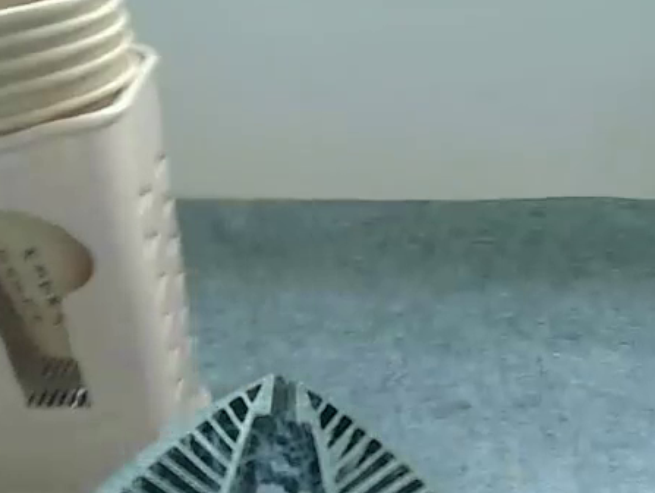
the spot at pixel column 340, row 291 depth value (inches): 15.0
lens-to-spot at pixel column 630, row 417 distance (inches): 11.7
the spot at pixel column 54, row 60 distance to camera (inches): 6.5
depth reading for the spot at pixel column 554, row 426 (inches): 11.4
